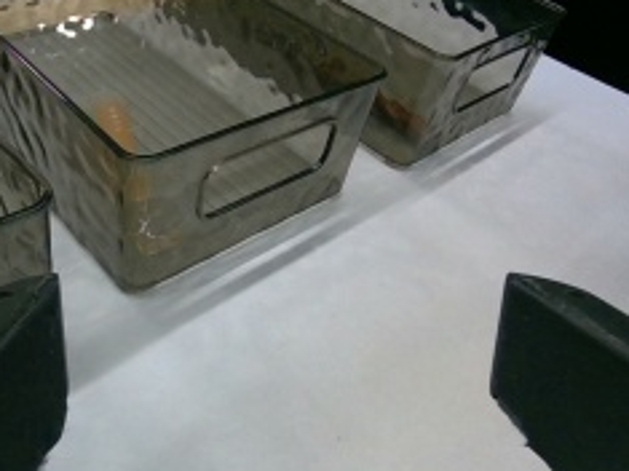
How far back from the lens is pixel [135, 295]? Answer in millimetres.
Depth: 254 mm.

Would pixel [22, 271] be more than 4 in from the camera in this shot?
yes

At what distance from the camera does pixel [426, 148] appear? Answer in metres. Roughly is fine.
Pixel [426, 148] sits about 0.39 m away.

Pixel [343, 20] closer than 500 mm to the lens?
yes

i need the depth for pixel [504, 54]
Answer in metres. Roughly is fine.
Maybe 0.38 m.

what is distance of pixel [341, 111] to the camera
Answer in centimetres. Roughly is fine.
It's 28 cm away.

